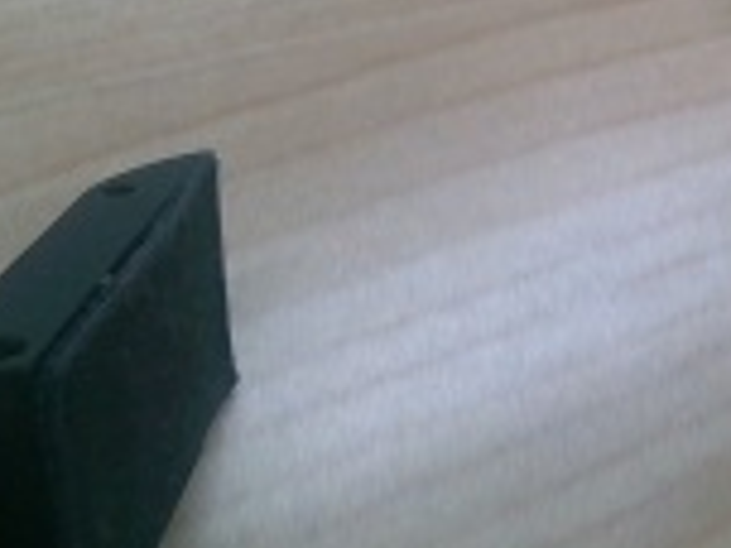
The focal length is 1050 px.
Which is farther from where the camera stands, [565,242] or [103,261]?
[565,242]

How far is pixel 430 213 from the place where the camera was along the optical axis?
0.119 metres

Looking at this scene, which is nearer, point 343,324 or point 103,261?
point 103,261

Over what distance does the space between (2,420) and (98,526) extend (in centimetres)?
1.1

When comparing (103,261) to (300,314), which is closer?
(103,261)

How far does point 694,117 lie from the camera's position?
0.428 feet

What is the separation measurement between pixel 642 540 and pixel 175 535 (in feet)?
0.147

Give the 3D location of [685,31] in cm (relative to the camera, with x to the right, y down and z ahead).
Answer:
(4.4, -3.3, 13.7)

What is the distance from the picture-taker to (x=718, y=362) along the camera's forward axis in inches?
4.52

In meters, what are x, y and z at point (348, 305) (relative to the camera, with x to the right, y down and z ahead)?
(-0.001, 0.003, 0.113)

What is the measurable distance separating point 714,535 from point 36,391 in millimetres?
71

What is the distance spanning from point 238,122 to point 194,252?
0.126 ft

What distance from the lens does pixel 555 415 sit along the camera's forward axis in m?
0.110

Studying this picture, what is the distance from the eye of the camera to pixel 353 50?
0.128 meters

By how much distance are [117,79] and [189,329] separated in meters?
0.047

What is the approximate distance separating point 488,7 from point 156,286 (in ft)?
0.237

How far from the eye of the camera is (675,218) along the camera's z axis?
0.403ft

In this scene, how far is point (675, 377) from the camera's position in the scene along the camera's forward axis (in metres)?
0.113

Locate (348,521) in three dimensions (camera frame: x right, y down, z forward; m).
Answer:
(-0.001, 0.023, 0.103)

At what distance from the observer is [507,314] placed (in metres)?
0.115

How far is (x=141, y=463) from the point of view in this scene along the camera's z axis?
0.256ft
